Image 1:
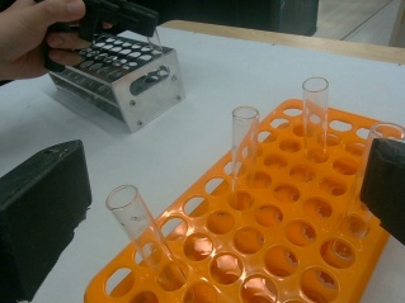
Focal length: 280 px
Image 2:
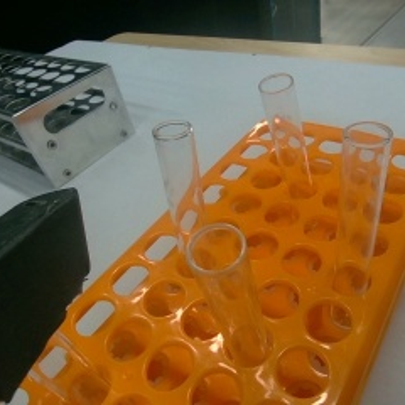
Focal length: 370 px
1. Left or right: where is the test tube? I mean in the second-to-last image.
Left
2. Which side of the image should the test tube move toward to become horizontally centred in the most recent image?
Left
